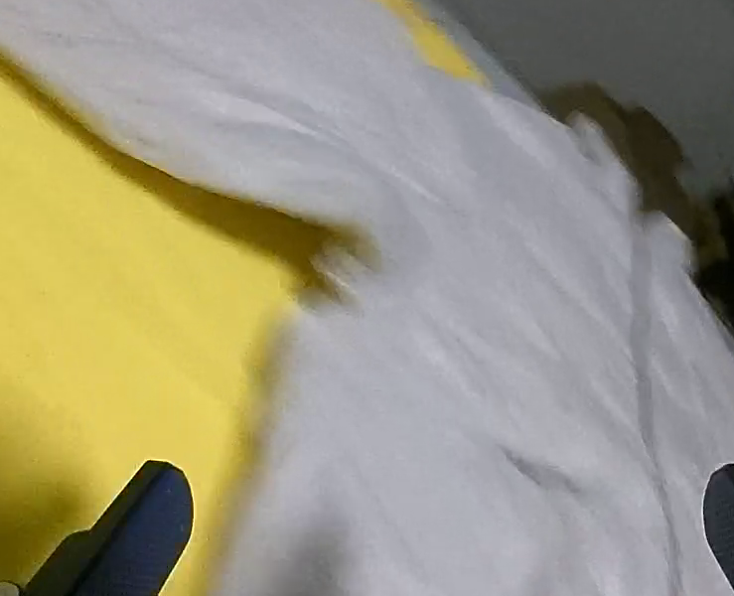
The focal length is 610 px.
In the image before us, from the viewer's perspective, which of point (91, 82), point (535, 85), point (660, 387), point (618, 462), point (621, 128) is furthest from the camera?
point (535, 85)

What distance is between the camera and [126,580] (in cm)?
8.8

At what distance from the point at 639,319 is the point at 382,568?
1.374ft

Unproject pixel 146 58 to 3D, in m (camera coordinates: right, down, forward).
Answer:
(-0.112, -0.116, 0.272)

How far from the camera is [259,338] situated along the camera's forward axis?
27.2cm

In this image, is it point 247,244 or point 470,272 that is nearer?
point 247,244

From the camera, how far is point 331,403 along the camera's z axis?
238 mm

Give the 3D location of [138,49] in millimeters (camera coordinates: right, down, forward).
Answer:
(-118, -122, 274)

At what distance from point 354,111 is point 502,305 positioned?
0.152 metres

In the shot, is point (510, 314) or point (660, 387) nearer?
point (510, 314)

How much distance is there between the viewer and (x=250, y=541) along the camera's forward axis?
0.192 metres

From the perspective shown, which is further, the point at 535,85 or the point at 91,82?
the point at 535,85

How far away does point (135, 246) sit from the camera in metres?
0.249

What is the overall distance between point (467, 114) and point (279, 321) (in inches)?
11.03

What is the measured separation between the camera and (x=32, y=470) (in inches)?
6.95

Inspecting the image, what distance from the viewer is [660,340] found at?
54.9 cm

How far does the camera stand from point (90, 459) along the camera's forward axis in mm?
192

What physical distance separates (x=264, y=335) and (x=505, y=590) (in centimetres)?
15.7

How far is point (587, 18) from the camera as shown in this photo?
1718 mm

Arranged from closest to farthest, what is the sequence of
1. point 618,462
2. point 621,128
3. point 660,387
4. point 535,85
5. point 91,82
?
1. point 91,82
2. point 618,462
3. point 660,387
4. point 621,128
5. point 535,85

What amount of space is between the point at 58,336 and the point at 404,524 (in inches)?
6.03

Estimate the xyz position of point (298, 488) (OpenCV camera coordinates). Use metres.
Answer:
(-0.026, 0.067, 0.211)

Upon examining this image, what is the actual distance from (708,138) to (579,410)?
1.867 meters
